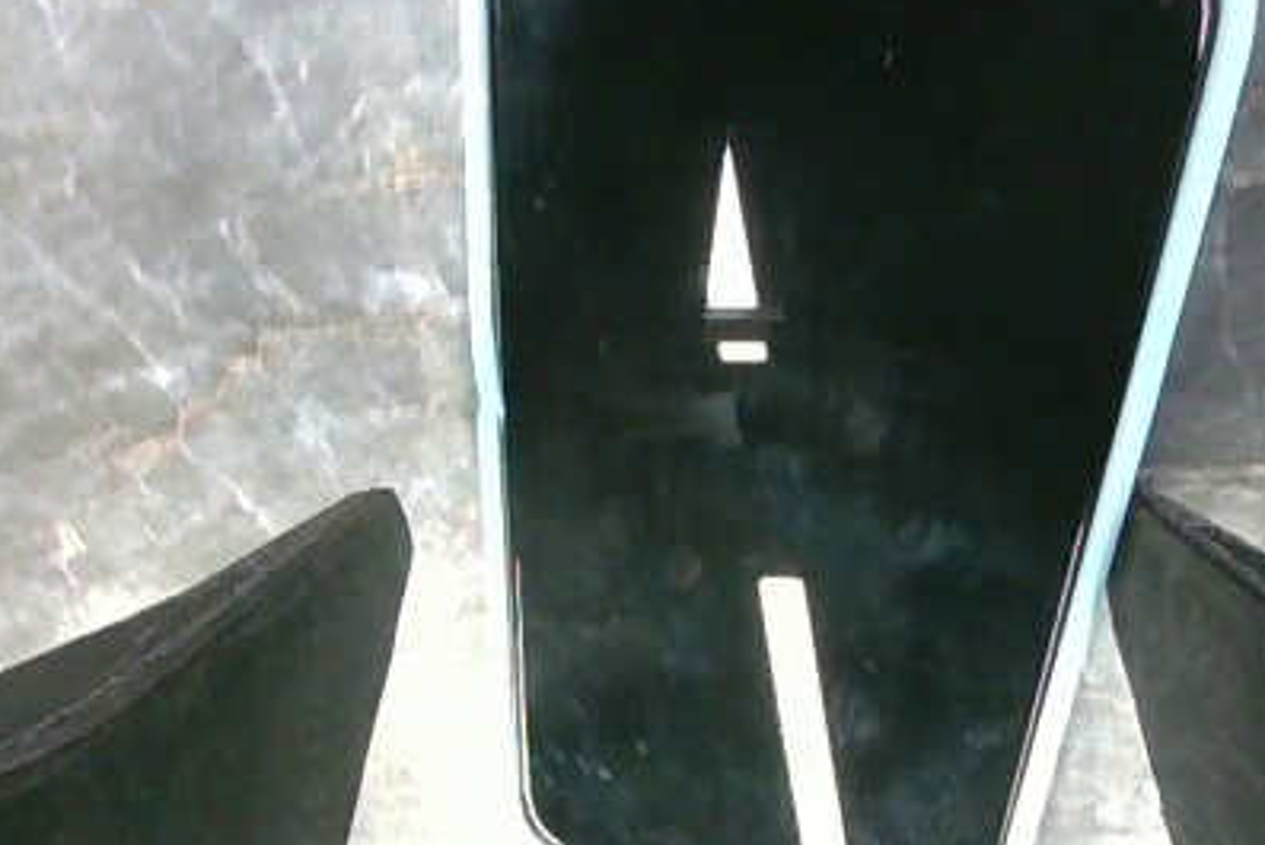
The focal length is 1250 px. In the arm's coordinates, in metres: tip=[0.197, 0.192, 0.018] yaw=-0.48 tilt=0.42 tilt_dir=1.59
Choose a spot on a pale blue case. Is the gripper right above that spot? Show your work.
Pale blue case: at (842, 358)
Where the gripper would land: (759, 508)
Offset right in the image ≈ 0.010 m
Offset up in the image ≈ 0.022 m
Image right, in the arm's axes = (cos(yaw), sin(yaw)) = (cos(-0.48), sin(-0.48)) = (0.887, -0.462)
Image up, in the arm's axes = (-sin(yaw), cos(yaw)) = (0.462, 0.887)
Move = offset right × image right + offset up × image up = 0.010 × (0.887, -0.462) + 0.022 × (0.462, 0.887) = (0.019, 0.015) m
Goal = tip + move = (0.197, 0.192) + (0.019, 0.015) = (0.216, 0.207) m
Length of the move = √(0.019² + 0.015²) = 0.024 m
Lined up (within 0.02 m)? 0.024 ≥ 0.02, so no
